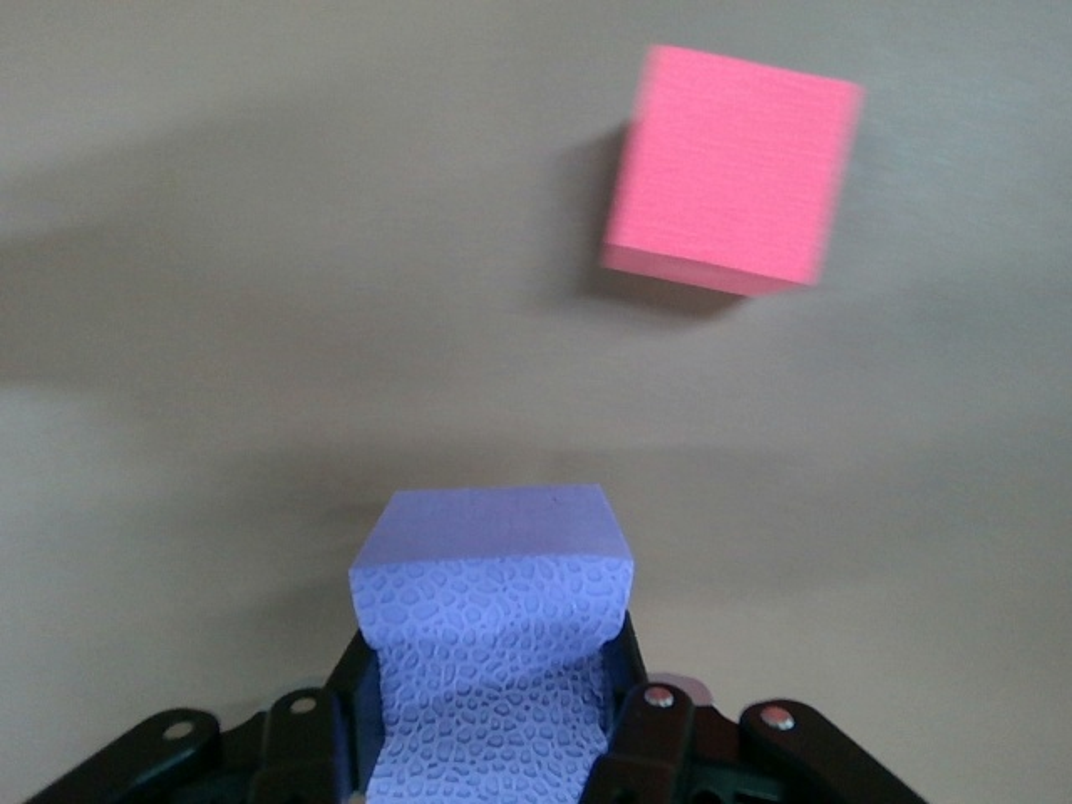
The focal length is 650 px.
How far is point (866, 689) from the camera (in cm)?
26.6
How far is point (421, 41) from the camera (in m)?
0.252
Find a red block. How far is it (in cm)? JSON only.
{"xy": [739, 143], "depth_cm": 19.5}
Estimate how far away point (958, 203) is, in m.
0.246
